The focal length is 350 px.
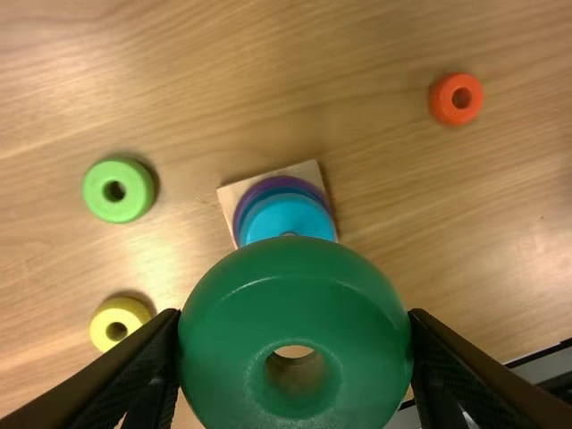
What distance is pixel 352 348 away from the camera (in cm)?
7.6

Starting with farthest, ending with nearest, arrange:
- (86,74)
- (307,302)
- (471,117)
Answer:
1. (471,117)
2. (86,74)
3. (307,302)

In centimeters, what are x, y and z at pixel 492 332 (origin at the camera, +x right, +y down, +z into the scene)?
(20.6, 12.2, 35.1)

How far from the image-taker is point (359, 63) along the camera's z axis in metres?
0.289

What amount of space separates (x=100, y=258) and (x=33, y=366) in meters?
0.117

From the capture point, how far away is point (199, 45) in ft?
0.893

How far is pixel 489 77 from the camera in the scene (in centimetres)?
30.3

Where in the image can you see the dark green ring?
[295,277]

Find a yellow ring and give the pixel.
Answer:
[120,323]

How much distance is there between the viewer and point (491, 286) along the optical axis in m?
0.342

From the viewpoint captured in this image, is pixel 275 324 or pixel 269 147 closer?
pixel 275 324

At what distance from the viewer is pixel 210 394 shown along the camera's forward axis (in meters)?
0.078

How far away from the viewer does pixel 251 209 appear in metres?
0.242

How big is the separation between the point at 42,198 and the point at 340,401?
0.974ft

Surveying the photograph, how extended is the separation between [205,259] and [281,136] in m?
0.124

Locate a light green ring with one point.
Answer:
(118, 190)

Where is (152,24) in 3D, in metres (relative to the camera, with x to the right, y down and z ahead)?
(-0.105, -0.144, 0.265)

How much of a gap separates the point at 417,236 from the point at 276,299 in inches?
10.88

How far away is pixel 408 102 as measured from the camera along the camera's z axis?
299 millimetres

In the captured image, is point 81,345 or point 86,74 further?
point 81,345
